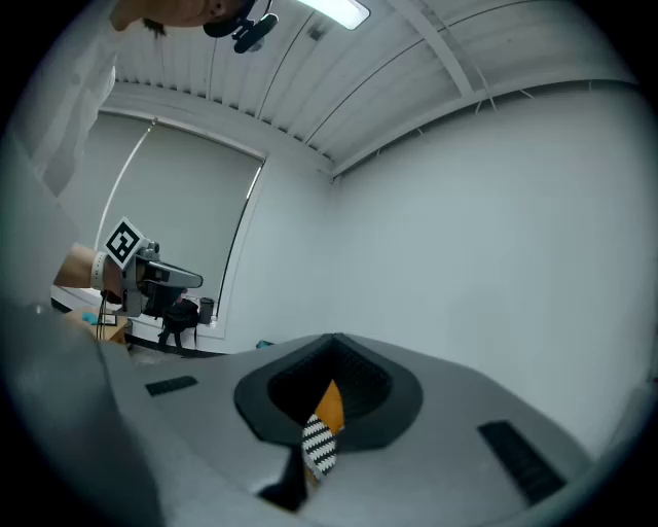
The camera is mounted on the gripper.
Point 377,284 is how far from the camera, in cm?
Somewhere near 116.8cm.
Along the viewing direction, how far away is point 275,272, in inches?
That's 65.3in.
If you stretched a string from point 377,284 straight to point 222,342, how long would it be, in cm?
Straight line: 164.1cm.
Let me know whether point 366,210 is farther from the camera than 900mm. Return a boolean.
True
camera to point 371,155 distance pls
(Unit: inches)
Point 371,155 sits about 66.7in away.
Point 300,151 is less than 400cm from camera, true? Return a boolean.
True
